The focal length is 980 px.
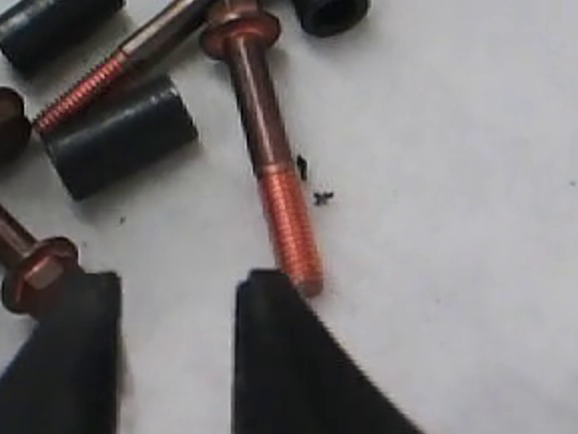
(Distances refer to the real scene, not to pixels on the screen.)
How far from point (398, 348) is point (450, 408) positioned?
1.6cm

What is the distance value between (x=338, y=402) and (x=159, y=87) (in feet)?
0.504

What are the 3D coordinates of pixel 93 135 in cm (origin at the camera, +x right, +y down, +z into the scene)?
(-4.6, -1.9, 23.0)

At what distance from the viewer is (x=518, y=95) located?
24.3 cm

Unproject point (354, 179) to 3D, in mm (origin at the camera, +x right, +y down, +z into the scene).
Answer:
(15, -9, 239)

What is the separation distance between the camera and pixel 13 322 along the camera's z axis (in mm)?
232

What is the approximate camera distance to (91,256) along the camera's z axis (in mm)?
237

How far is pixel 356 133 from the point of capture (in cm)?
24.3

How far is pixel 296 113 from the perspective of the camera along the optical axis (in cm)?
24.7

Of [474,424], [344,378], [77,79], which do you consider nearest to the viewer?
[344,378]

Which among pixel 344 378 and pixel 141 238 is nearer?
pixel 344 378

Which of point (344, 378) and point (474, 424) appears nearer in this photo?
point (344, 378)

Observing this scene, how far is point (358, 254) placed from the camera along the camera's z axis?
0.760ft

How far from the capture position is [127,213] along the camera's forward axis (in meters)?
0.240

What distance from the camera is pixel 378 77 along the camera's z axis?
0.814ft

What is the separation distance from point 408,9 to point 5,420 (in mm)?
192

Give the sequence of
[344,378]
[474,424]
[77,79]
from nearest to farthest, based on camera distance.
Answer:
[344,378] → [474,424] → [77,79]

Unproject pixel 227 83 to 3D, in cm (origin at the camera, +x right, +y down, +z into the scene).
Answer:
(-1.5, -3.4, 25.1)

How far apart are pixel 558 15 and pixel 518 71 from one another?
0.062 feet

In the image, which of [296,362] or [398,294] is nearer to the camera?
[296,362]

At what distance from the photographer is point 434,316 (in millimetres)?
225

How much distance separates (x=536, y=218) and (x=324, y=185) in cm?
4.7
